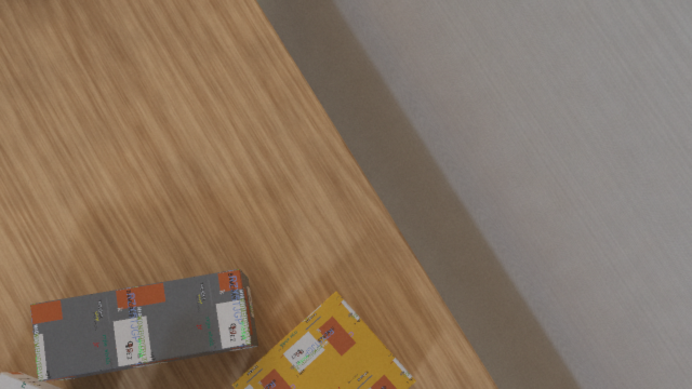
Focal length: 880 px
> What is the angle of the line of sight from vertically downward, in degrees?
11°.
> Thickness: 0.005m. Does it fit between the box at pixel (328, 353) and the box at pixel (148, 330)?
Yes.
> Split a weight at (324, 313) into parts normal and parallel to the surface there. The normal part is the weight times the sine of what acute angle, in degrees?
90°.
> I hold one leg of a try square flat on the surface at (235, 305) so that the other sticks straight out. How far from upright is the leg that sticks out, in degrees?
0°.
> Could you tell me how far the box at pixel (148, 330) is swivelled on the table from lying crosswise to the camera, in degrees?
10°.
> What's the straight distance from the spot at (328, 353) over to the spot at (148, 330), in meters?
0.135m.
